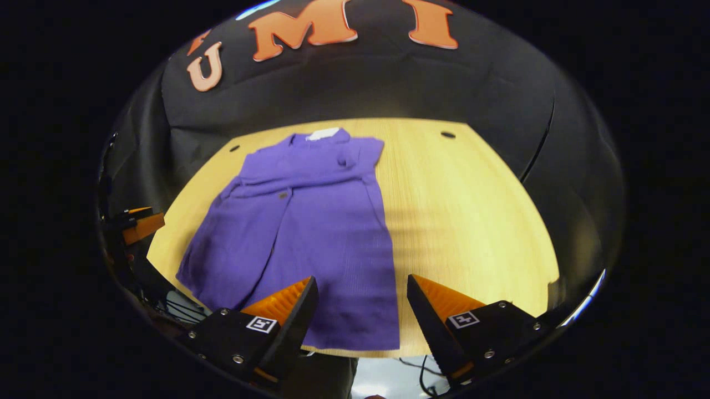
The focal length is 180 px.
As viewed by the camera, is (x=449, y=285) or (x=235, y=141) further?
(x=235, y=141)

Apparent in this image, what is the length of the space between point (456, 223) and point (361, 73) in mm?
564

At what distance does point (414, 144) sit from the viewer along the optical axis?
18.30 inches

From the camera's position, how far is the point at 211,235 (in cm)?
27.2

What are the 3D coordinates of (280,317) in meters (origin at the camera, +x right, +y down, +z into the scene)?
(-0.045, 0.076, 0.079)

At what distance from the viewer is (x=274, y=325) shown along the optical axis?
0.214 feet

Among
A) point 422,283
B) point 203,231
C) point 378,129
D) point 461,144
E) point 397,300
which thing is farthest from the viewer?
point 378,129

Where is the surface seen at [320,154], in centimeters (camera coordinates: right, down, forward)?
(-9.1, -15.1, 44.1)

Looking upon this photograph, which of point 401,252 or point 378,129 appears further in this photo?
point 378,129

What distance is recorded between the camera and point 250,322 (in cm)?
6.2

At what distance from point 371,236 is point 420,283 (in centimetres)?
15.0

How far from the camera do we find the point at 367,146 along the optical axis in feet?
1.481

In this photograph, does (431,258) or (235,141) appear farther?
(235,141)

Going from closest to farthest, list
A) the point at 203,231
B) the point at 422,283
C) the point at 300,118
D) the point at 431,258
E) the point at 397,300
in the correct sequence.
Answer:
the point at 422,283
the point at 397,300
the point at 431,258
the point at 203,231
the point at 300,118

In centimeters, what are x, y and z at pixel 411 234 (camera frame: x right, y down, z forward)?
(8.9, 5.2, 27.1)

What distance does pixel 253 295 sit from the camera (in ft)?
0.653

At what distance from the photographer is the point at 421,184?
346 mm

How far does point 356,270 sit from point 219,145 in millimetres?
1030

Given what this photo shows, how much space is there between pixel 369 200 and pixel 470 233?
19.2 centimetres

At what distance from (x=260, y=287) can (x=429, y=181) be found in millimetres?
380

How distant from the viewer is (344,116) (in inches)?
24.60

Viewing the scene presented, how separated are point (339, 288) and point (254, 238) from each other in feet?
0.570

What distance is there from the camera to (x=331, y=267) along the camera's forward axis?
0.775ft
